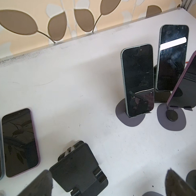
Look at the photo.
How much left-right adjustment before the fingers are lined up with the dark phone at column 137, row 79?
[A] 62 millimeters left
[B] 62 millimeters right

B

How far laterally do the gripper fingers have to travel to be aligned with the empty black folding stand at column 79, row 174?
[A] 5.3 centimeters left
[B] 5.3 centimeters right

A

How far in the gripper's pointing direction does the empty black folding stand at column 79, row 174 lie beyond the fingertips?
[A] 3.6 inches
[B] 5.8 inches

A

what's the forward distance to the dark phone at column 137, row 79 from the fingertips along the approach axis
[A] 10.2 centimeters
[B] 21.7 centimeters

B

